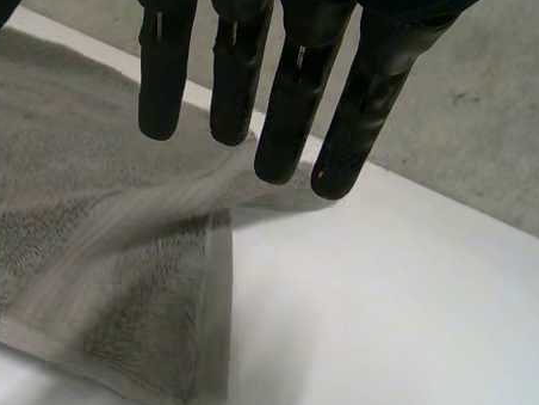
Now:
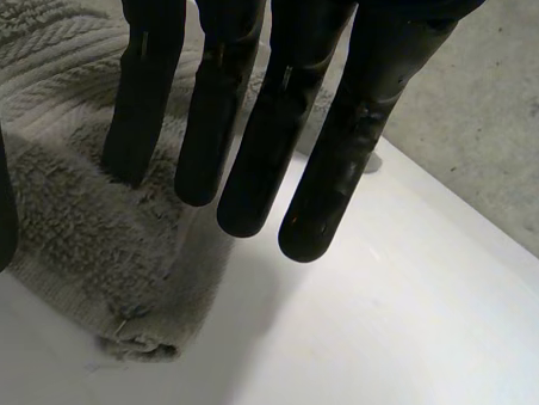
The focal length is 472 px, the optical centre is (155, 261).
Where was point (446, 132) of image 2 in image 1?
[389, 132]
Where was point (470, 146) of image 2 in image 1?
[412, 139]
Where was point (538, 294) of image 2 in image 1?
[497, 253]
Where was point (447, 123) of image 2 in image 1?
[388, 125]
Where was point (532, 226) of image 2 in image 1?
[482, 193]
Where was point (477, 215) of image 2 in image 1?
[434, 195]
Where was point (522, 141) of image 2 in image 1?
[453, 126]
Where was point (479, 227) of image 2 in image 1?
[438, 206]
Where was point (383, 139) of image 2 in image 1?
hidden
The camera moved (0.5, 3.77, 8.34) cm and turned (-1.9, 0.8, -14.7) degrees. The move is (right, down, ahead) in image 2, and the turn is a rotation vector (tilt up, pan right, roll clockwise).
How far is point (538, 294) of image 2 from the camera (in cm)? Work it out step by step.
Same point in image 1: (497, 253)
Lens distortion: too large to triangulate
Depth by eye ≈ 42.4 cm
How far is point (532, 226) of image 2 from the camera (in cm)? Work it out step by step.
Same point in image 1: (482, 193)
Lens distortion: too large to triangulate
Depth by eye ≈ 49.0 cm
